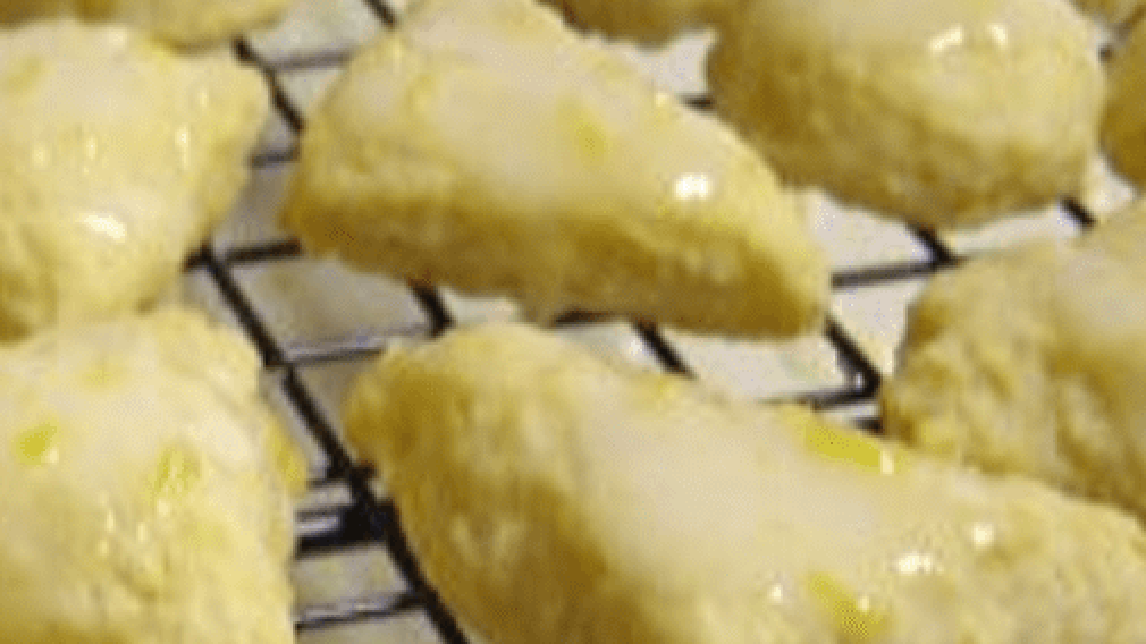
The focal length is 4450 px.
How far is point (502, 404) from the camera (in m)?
0.47
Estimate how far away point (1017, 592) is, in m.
0.45
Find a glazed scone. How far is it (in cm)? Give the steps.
Pixel: (548, 175)
Opposite edges: (325, 94), (824, 275)
Apparent size = √((824 − 325)² + (275 − 94)²) = 531 px
True size ≈ 6.2 cm
Distance = focal length × true size ÷ apparent size = 4450 × 6.2 ÷ 531 = 52.0 cm
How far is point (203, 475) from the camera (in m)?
0.46
